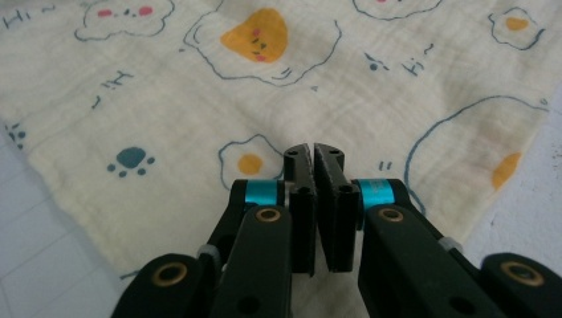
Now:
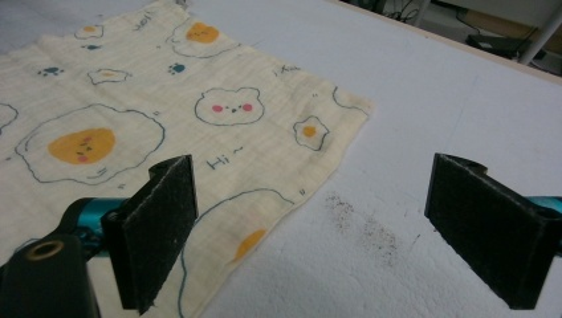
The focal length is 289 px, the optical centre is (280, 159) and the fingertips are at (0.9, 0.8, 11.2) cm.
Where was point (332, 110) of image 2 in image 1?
[540, 2]
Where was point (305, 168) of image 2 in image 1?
[527, 74]
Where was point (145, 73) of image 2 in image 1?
out of view
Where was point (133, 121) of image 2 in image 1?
[294, 15]
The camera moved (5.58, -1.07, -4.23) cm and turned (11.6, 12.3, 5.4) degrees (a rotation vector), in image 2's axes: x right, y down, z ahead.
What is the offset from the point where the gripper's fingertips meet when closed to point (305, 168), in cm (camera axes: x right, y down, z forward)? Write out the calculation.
Same point in image 1: (527, 74)
Lens distortion: small
With the camera's turn undone = (527, 74) rotated by (-11.6, -12.3, -5.4) degrees = (423, 126)
Disparity in x = 423 − 305 = 118 px
Pixels from centre = 423 − 280 = 143 px
Depth = (focal length × move right − pixels from centre × move ahead) ÷ disparity = (289 × 5.58 − 143 × (-4.23)) ÷ 118 = (1612.62 − (-604.89)) ÷ 118 = 2217.51 ÷ 118 = 18.8 cm
Right of the camera = (x − centre x) × depth ÷ focal length = (305 − 280) × 18.8 ÷ 289 = 1.6 cm
Down from the camera = (y − centre y) × depth ÷ focal length = (168 − 159) × 18.8 ÷ 289 = 0.6 cm
From the fingertips = (right, down, depth) − fingertips = (1.6, 0.6, 18.8) − (0.9, 0.8, 11.2) = (0.7, -0.2, 7.6) cm
Would the fingertips close on that exact spot? no
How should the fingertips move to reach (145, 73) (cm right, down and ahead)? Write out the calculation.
Same point in image 1: out of view, so can't triangulate
Estimated depth ≈ 24.9 cm
Right of the camera = (x − centre x) × depth ÷ focal length = (145 − 280) × 24.9 ÷ 289 = -11.6 cm
Down from the camera = (y − centre y) × depth ÷ focal length = (73 − 159) × 24.9 ÷ 289 = -7.4 cm
From the fingertips = (right, down, depth) − fingertips = (-11.6, -7.4, 24.9) − (0.9, 0.8, 11.2) = (-12.5, -8.2, 13.7) cm
Would the fingertips close on that exact spot? no
